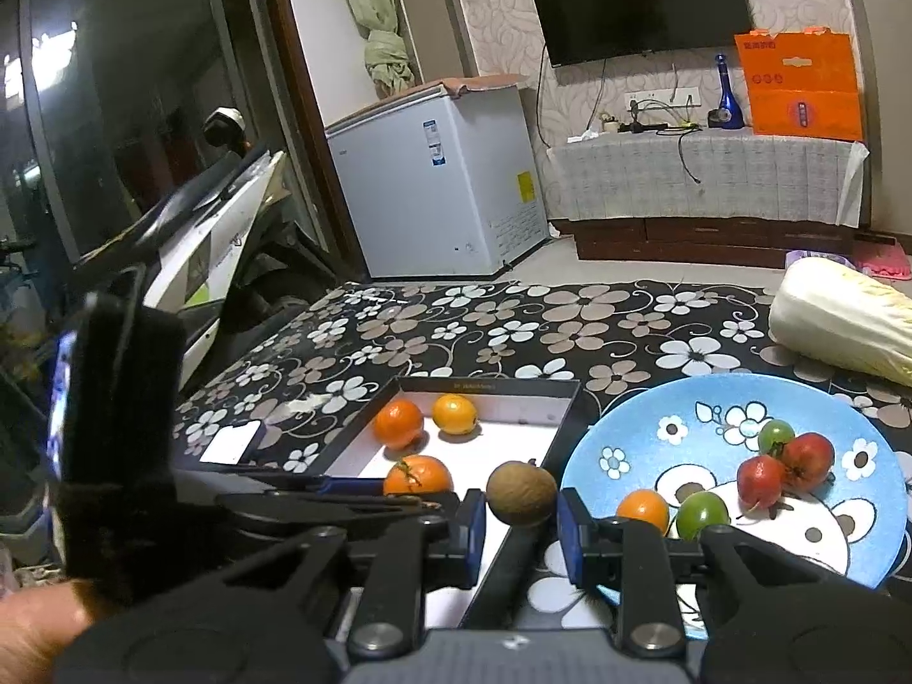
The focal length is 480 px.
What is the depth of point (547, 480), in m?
0.147
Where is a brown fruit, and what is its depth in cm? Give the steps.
Pixel: (520, 493)
Endpoints: (521, 462), (521, 524)
Apparent span = 524 − 462 = 62 px
Real span ≈ 2.0 cm
Depth = focal length × real span / apparent span = 480 × 2.0 / 62 = 15.5 cm
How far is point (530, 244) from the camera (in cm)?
219.1
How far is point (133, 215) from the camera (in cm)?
164.4
